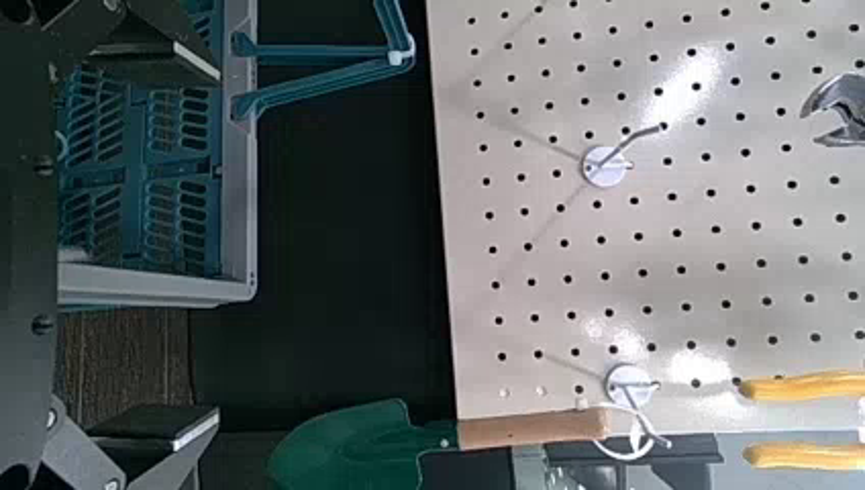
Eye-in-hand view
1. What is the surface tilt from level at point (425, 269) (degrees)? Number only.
0
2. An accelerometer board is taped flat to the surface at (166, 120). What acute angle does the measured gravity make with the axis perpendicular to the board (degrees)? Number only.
4
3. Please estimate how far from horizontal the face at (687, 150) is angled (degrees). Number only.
0
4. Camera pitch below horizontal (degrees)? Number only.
80
